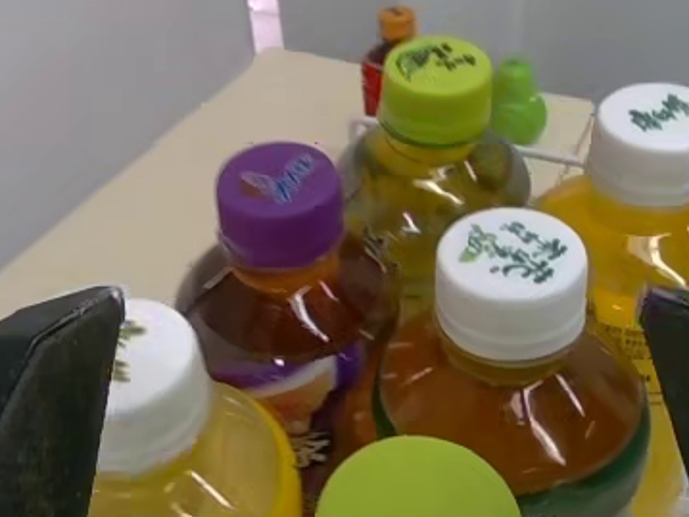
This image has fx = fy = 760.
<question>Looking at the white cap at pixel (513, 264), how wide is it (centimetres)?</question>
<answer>~3.1 centimetres</answer>
